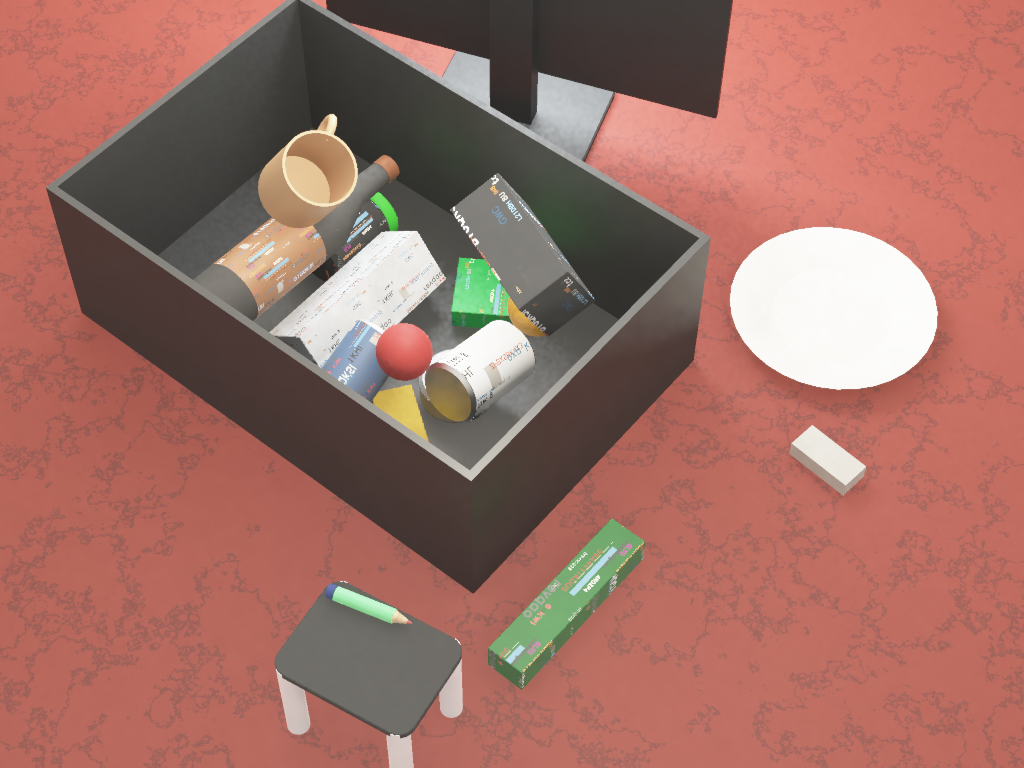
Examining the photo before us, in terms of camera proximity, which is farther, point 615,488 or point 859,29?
point 859,29

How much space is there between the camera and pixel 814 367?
218.6 centimetres

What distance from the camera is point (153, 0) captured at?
255.1 centimetres

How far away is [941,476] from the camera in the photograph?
6.922ft

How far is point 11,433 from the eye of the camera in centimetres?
213.6

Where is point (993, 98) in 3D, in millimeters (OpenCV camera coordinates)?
(622, -369, 2454)

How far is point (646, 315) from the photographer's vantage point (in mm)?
1992

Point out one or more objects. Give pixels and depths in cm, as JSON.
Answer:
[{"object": "box", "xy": [522, 255], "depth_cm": 197.0}, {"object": "bottle", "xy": [289, 249], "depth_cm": 209.8}]

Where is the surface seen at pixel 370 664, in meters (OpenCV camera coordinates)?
(-0.136, 0.270, 1.824)

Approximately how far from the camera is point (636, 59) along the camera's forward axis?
90.16 inches

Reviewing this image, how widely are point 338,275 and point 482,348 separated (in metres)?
0.228

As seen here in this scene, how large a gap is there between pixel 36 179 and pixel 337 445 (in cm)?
63.3

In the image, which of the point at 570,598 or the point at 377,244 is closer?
the point at 570,598

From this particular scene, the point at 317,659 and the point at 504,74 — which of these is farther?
the point at 504,74

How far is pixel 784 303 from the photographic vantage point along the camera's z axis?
2.247 metres

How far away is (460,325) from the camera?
7.294 feet

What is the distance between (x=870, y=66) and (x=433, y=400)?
2.672ft

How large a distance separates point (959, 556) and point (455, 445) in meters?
0.564
